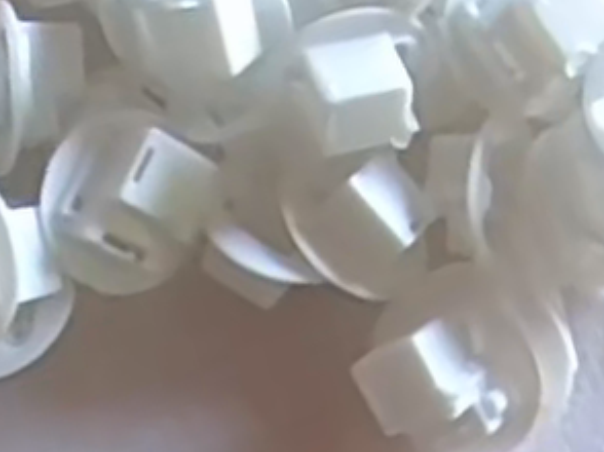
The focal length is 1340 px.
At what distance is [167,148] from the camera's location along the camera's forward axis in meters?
0.239

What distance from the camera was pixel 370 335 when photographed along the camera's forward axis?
0.251 metres

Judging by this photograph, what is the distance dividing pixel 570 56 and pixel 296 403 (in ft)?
0.269

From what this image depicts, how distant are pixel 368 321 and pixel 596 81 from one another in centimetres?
6.2

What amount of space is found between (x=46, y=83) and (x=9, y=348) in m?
0.049

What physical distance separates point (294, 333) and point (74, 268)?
4.2 cm

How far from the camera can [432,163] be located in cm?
24.9

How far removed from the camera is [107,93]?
0.259 metres

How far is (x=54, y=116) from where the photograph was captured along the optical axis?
0.255m

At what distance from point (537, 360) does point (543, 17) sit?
6.0 cm

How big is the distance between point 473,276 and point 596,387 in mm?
36

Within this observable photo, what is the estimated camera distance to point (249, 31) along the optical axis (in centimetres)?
23.9

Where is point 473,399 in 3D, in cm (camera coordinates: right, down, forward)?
(3.0, 3.0, 23.2)

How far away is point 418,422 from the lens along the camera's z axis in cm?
23.6

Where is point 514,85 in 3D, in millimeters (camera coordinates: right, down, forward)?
(38, -25, 235)

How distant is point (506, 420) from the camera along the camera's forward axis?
23.5 centimetres

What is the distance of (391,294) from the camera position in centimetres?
24.5

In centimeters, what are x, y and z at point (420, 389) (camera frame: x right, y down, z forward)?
(2.0, 2.8, 23.1)
